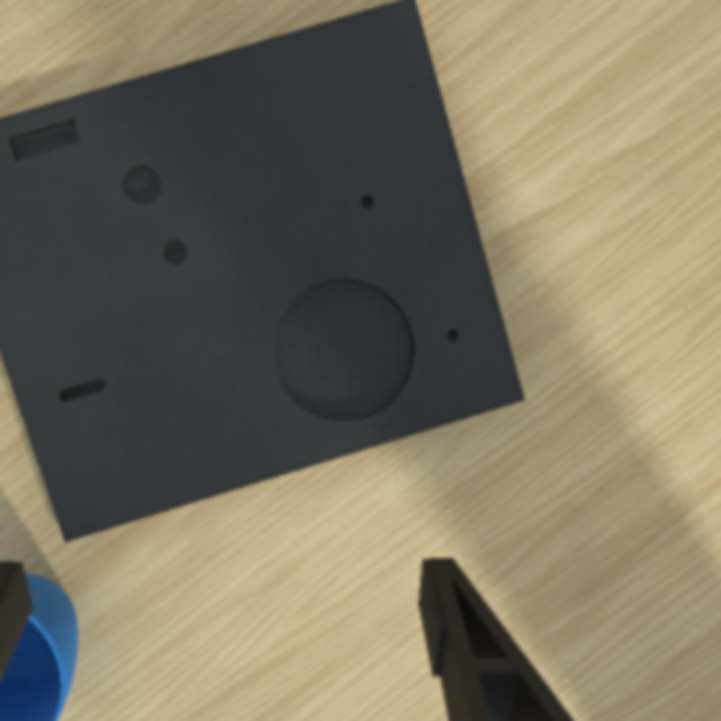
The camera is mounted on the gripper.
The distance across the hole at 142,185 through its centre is 1.4 centimetres.
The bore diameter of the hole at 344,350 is 5.4 centimetres.
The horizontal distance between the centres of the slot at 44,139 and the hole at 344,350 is 13.4 centimetres.
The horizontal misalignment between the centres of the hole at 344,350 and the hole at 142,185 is 9.7 centimetres.
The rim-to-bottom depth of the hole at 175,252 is 0.4 centimetres.
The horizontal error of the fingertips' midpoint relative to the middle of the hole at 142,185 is 11.0 centimetres.
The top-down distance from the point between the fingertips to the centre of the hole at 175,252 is 8.4 centimetres.
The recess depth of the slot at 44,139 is 0.4 centimetres.
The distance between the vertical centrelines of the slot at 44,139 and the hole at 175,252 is 6.2 centimetres.
